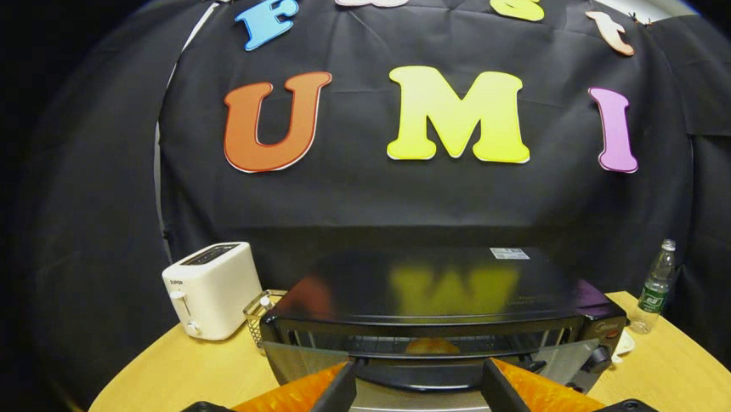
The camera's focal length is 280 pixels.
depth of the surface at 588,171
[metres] The surface at 588,171 appears at a camera distance of 0.489 metres.
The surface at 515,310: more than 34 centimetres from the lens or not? no
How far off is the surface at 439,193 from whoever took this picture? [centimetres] In this image, the depth of the surface at 439,193 is roughly 55.5 centimetres.
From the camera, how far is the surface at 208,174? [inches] The surface at 208,174 lies at roughly 25.6 inches from the camera.
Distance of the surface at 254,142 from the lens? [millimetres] The z-distance from the camera to the surface at 254,142 is 631 millimetres.
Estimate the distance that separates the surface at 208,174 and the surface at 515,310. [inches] Straight-line distance, the surface at 208,174 to the surface at 515,310: 29.7 inches.
